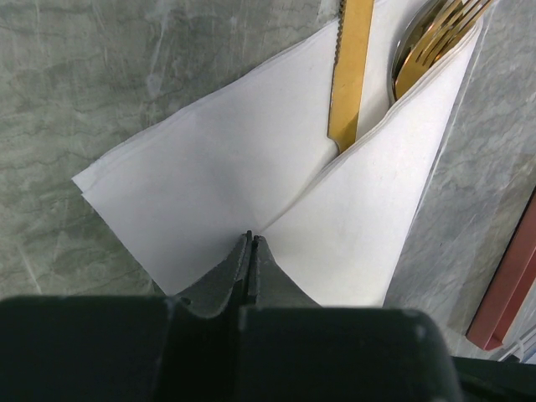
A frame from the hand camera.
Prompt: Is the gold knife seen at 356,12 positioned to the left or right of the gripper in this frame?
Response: right

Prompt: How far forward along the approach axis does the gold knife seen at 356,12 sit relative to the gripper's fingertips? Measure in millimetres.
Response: 72

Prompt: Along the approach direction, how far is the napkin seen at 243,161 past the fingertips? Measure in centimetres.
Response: 1.9

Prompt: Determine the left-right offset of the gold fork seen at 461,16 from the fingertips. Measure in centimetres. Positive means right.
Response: 9.8

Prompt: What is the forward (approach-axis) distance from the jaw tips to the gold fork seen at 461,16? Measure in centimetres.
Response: 8.8

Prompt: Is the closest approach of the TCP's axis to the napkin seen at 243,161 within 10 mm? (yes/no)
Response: No.

